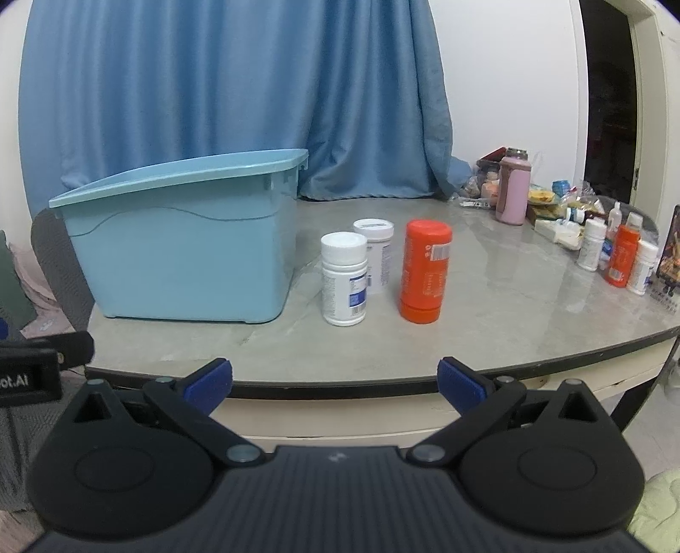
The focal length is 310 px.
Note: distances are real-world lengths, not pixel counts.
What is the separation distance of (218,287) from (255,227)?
3.16 inches

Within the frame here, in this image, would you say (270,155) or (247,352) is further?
(270,155)

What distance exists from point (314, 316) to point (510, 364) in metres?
0.218

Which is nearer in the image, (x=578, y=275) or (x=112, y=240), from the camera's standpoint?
(x=112, y=240)

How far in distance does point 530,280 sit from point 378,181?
0.605 metres

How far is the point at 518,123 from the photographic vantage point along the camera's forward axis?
0.881 metres

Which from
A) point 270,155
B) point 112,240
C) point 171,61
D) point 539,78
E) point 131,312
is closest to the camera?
point 112,240

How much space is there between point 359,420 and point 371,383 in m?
0.036

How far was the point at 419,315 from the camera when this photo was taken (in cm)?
33.8

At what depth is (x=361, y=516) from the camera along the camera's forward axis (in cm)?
4.0

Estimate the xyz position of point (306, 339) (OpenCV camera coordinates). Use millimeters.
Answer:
(-32, 56, 323)

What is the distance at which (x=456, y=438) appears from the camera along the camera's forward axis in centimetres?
6.0

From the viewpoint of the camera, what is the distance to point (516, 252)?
1.765 feet

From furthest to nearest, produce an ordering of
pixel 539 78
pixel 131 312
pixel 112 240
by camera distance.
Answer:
pixel 539 78 > pixel 131 312 > pixel 112 240

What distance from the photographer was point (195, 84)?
759 millimetres

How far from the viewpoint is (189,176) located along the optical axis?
0.787 feet

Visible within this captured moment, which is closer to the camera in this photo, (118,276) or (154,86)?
(118,276)

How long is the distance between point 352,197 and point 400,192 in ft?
0.490

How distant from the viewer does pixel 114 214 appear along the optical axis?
263mm

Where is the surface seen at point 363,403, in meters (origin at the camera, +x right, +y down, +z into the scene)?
(0.023, 0.103, 0.263)

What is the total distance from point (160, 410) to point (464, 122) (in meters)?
1.086

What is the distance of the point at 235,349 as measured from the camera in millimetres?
304

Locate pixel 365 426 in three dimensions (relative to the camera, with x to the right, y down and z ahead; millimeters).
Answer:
(25, 126, 264)
